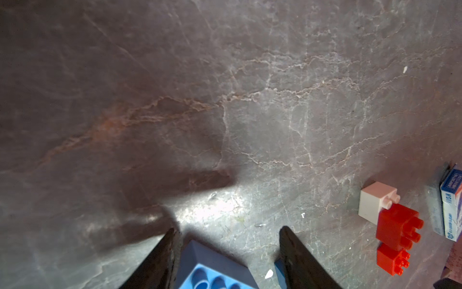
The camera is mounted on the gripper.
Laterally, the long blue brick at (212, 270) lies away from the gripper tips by 1 centimeter to the left.
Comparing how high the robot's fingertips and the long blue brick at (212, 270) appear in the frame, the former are higher.
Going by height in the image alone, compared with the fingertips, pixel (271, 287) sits lower.
